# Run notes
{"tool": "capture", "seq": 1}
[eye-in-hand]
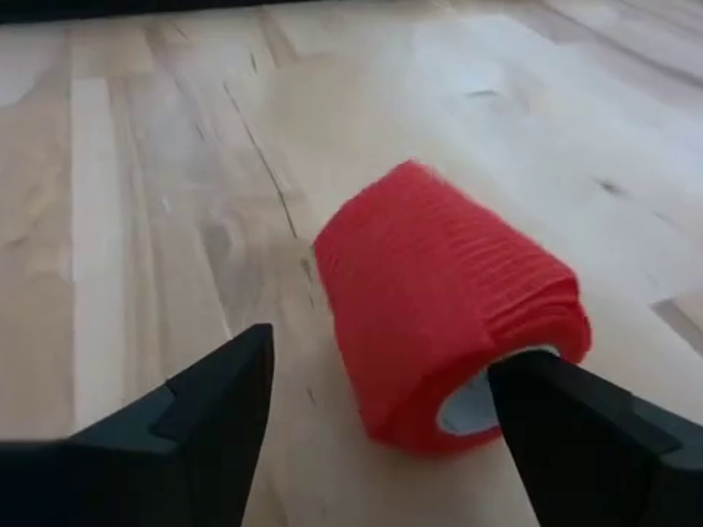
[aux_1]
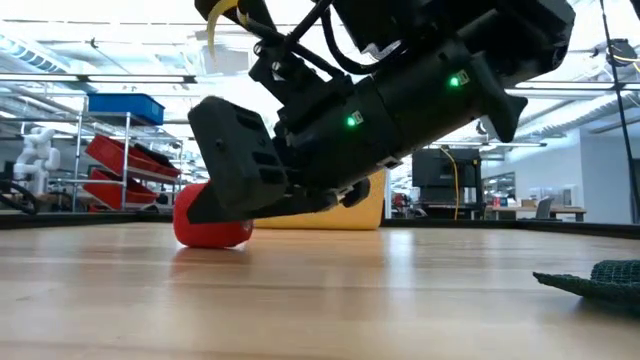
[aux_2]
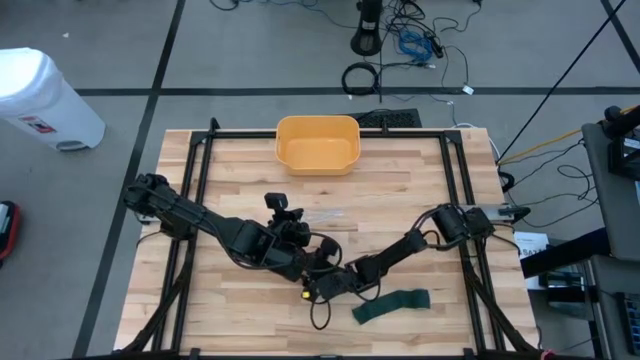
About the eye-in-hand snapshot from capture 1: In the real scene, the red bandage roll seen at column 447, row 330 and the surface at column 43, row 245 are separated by 147 mm, point to point.
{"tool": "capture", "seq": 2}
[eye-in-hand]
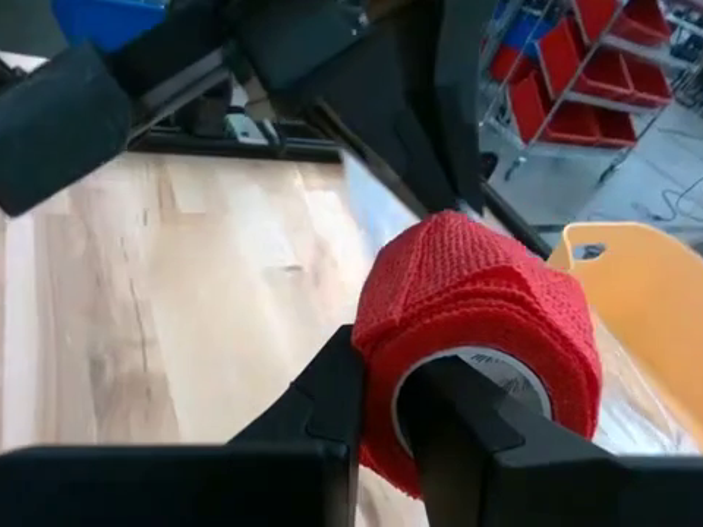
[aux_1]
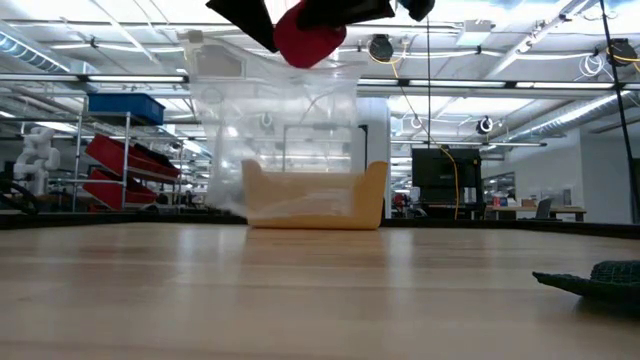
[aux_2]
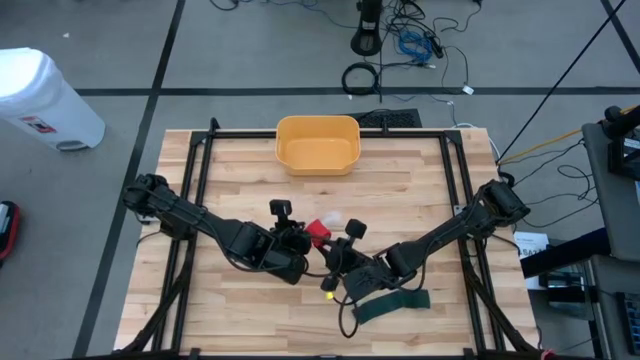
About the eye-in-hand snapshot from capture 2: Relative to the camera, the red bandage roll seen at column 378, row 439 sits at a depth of 91 mm.
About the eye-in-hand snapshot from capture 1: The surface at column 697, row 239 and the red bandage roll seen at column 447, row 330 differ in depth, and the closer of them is the red bandage roll seen at column 447, row 330.
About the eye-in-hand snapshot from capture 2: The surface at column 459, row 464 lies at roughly 70 mm from the camera.
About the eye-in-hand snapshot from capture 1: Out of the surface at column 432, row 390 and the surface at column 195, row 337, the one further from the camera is the surface at column 195, row 337.
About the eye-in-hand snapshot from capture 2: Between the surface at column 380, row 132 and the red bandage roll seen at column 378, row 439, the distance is 75 mm.
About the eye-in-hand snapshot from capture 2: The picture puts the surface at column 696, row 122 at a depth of 4756 mm.
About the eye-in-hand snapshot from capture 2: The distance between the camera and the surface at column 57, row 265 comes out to 333 mm.
